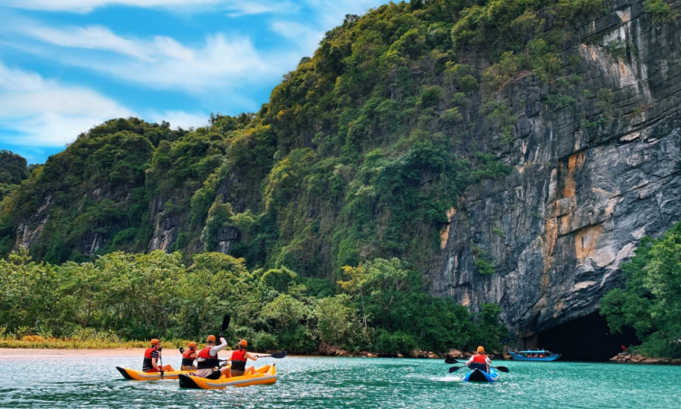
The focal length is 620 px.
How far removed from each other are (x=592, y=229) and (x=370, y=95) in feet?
69.9

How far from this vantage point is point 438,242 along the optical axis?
4344 cm

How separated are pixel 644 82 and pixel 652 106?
6.26ft

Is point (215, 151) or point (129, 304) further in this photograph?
point (215, 151)

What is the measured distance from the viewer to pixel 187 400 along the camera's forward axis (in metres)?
14.2

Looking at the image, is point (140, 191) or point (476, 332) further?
point (140, 191)

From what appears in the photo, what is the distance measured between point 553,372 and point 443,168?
19992 millimetres

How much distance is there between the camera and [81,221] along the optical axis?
64062 mm

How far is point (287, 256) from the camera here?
156 ft

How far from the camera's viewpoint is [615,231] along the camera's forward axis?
39031 millimetres

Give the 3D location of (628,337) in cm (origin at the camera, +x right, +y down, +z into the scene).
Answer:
(2047, 951, 4412)

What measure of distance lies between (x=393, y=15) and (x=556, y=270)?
1057 inches

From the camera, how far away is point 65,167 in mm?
70688

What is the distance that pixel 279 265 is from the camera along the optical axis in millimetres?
47500

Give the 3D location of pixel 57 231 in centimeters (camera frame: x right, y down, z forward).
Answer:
(-2957, 279, 6475)

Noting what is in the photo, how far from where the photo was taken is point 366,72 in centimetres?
5212

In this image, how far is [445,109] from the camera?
1854 inches

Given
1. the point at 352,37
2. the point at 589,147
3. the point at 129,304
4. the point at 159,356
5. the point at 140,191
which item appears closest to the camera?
the point at 159,356

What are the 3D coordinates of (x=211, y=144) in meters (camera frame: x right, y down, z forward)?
(-13.43, -6.27, 64.50)

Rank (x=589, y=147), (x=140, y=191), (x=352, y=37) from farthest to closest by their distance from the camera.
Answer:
(x=140, y=191)
(x=352, y=37)
(x=589, y=147)

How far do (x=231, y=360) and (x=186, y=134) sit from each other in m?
58.2

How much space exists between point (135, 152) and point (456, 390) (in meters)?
59.0

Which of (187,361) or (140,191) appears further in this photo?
(140,191)
